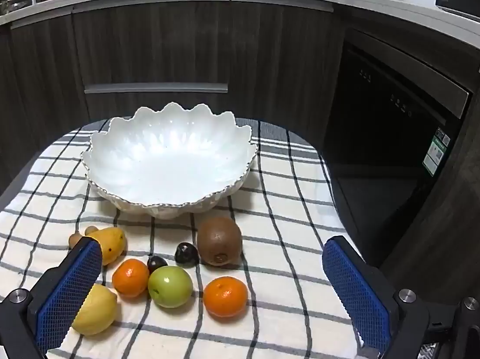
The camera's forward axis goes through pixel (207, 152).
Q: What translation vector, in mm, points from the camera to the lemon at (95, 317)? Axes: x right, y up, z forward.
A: (-115, -154, 214)
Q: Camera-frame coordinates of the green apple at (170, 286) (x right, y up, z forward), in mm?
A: (-43, -129, 253)
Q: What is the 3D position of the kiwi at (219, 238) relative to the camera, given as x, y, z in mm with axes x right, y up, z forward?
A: (8, -90, 302)
